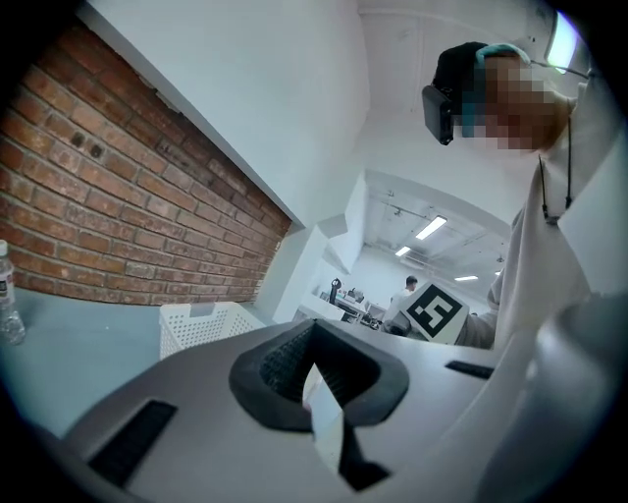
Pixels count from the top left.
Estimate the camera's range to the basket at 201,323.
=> Approx. 0.337 m
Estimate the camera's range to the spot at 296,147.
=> Approx. 0.650 m
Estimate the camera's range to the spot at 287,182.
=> Approx. 0.708 m
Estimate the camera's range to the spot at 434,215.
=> Approx. 2.560 m
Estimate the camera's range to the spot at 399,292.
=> Approx. 2.614 m
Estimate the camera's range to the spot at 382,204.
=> Approx. 3.125 m
